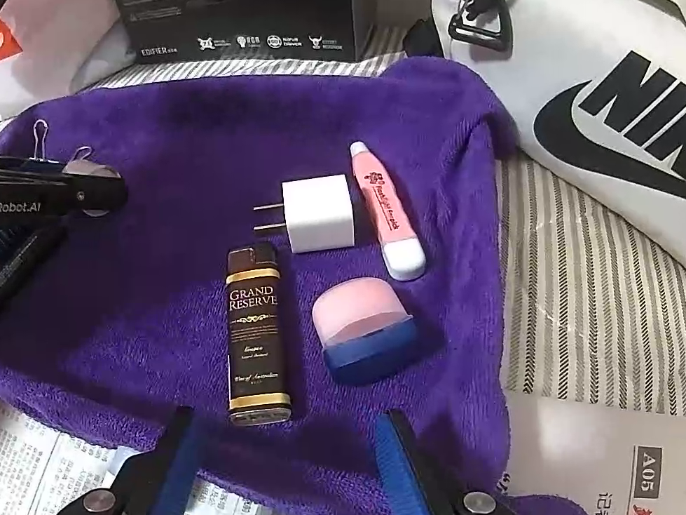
### Check whether the brown lighter measures more than 0.9 centimetres from side to side.
yes

### In three-dimensional space, how far apart are the pink tube at column 387, row 211 and the white Nike bag at column 632, row 113? Use cm. Number only.
13.2

### Estimate the distance from the camera to the white charger plug. Use cm. Number only.
17.6

